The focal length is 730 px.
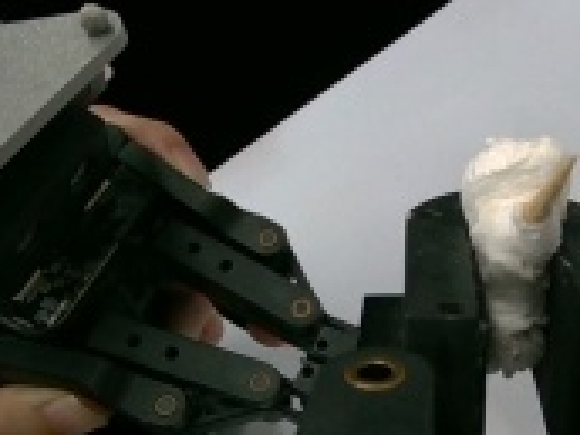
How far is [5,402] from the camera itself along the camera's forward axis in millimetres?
213

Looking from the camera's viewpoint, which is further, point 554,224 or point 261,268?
point 261,268

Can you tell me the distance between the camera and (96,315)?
20.0 cm

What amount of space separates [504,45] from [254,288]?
0.239m

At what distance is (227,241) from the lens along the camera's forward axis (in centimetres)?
20.6

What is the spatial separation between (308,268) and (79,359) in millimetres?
165

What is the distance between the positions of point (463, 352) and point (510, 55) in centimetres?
31.7

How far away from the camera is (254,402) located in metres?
0.194

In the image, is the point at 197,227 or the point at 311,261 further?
the point at 311,261

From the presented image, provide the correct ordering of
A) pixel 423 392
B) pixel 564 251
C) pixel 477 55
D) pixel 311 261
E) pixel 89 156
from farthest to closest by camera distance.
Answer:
pixel 477 55 → pixel 311 261 → pixel 89 156 → pixel 564 251 → pixel 423 392

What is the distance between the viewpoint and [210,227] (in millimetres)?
204

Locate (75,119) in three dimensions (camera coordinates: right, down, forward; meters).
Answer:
(-0.049, -0.023, 0.185)

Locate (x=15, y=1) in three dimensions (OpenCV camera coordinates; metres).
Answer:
(-0.333, -0.269, 0.986)

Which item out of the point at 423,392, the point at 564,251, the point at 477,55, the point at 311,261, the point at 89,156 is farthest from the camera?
the point at 477,55

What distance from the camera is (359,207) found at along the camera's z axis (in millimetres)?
356

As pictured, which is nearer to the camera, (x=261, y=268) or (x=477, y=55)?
(x=261, y=268)

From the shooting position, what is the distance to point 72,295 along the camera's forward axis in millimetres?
195

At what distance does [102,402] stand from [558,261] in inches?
5.53

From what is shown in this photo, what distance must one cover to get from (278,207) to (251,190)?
4.5 centimetres

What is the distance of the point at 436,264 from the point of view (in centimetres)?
8.7

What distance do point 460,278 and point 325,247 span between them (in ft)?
0.876

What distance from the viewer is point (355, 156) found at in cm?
39.5

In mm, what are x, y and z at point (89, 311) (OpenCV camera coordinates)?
(-49, 24, 199)
